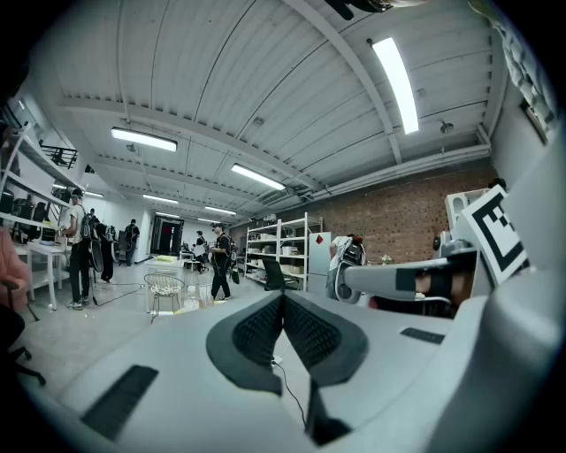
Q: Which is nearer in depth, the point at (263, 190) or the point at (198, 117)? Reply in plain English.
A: The point at (198, 117), by the look of it.
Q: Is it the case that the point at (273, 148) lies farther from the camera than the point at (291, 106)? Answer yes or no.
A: Yes.
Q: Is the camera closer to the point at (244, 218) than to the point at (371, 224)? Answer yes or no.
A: No.
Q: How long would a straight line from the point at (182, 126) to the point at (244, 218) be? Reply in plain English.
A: About 15.3 feet apart.
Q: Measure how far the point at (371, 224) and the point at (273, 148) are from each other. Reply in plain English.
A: Close to 8.0 feet.
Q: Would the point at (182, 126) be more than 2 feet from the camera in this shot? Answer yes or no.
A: Yes.
